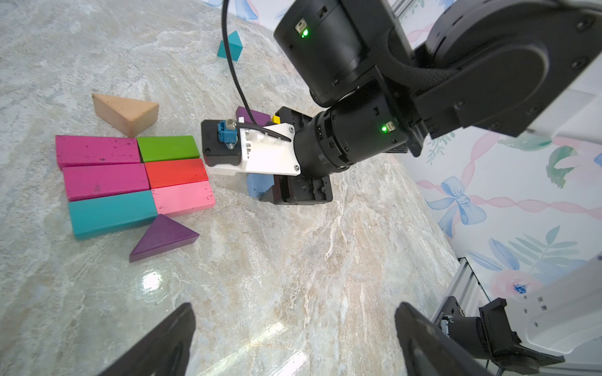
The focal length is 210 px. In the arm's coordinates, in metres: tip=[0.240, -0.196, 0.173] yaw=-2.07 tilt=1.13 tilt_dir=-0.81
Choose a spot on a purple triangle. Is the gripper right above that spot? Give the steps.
Purple triangle: pixel (162, 237)
Where the gripper would land: (207, 324)
Gap right in the image ≈ -0.061 m
Gap up in the image ≈ 0.062 m
Image right, in the arm's axes = (cos(yaw), sin(yaw)) = (cos(-2.07), sin(-2.07)) = (-0.479, -0.878)
Image up, in the arm's axes = (-sin(yaw), cos(yaw)) = (0.878, -0.479)
Move = gap right * image right + gap up * image up = -0.061 * (-0.479, -0.878) + 0.062 * (0.878, -0.479) = (0.084, 0.024) m
New position = tip + move = (0.240, -0.196) + (0.084, 0.024) = (0.324, -0.172) m
Distance to move = sqrt(0.084^2 + 0.024^2) = 0.087 m
Lined up (within 0.02 m)? 0.087 >= 0.02, so no
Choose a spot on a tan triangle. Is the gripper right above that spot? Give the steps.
Tan triangle: pixel (127, 112)
Where the gripper would land: (207, 324)
Gap right in the image ≈ -0.128 m
Gap up in the image ≈ 0.177 m
Image right, in the arm's axes = (cos(yaw), sin(yaw)) = (cos(-2.07), sin(-2.07)) = (-0.479, -0.878)
Image up, in the arm's axes = (-sin(yaw), cos(yaw)) = (0.878, -0.479)
Move = gap right * image right + gap up * image up = -0.128 * (-0.479, -0.878) + 0.177 * (0.878, -0.479) = (0.217, 0.028) m
New position = tip + move = (0.240, -0.196) + (0.217, 0.028) = (0.457, -0.168) m
Distance to move = sqrt(0.217^2 + 0.028^2) = 0.219 m
Lined up (within 0.02 m)? 0.219 >= 0.02, so no
